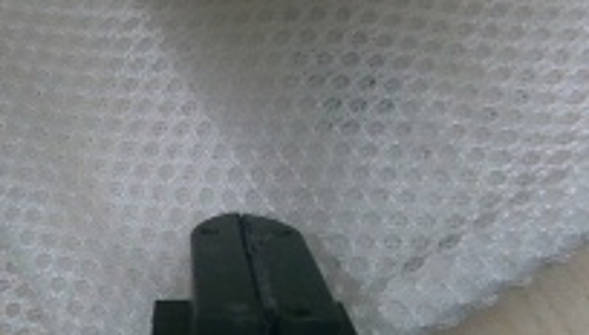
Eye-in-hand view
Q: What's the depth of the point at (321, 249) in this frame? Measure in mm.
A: 97 mm
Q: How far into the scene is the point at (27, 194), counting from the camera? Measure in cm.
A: 9.3 cm
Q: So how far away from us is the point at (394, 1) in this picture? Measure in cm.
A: 10.6 cm
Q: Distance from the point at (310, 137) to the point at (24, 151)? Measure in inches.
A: 1.8 in
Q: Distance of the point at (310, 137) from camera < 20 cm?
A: Yes
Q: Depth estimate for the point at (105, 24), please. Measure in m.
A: 0.103 m
